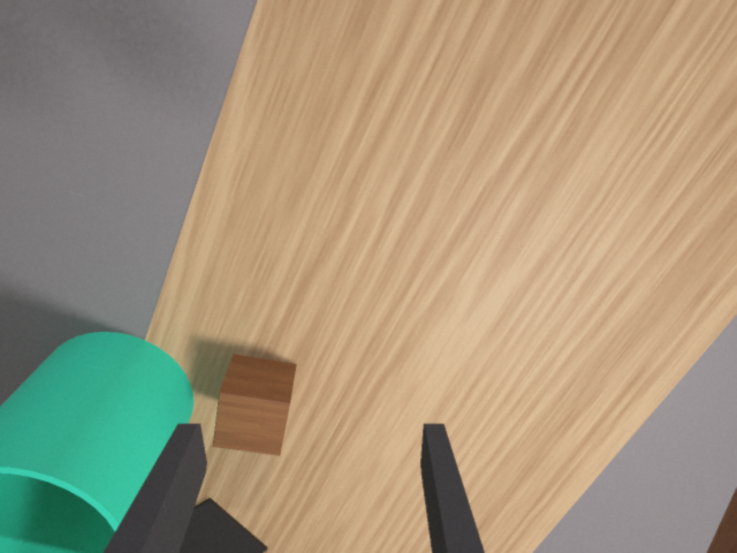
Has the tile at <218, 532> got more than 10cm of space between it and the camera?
yes
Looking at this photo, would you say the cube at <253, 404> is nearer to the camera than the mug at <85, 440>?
no
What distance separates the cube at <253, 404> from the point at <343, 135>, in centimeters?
About 13.3cm.
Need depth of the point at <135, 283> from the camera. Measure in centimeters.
The point at <135, 283> sits about 24.8cm away.
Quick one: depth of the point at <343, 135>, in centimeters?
22.1cm from the camera.
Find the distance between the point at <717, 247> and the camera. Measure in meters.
I'd estimate 0.251m.
